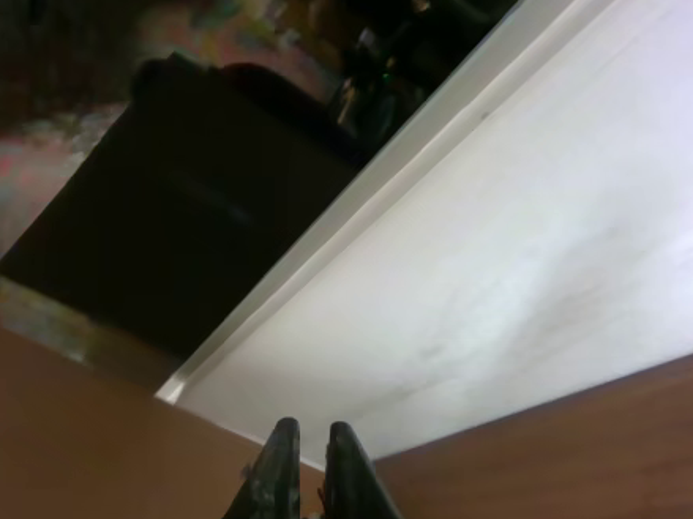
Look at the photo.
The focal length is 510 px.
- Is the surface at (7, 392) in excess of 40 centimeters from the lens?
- Yep
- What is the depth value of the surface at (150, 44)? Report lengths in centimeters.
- 304.2 centimeters
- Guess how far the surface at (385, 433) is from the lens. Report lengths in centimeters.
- 87.2 centimeters
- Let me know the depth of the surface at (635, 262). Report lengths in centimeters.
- 48.9 centimeters
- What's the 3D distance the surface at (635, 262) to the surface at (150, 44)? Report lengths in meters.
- 3.219 meters
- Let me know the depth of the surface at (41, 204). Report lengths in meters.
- 2.430 meters
